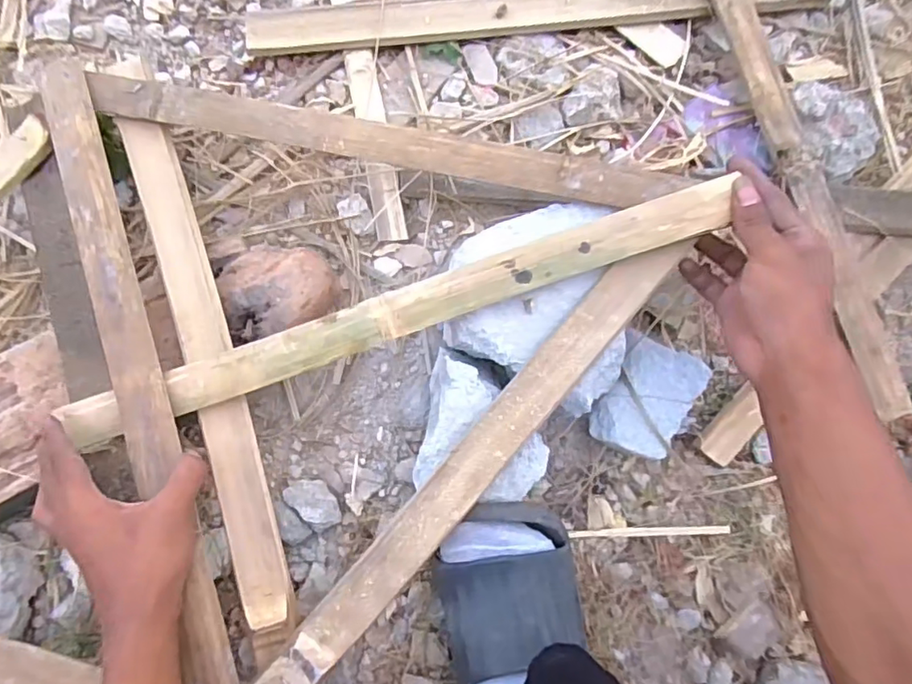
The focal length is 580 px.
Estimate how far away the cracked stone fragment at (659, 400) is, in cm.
47.6
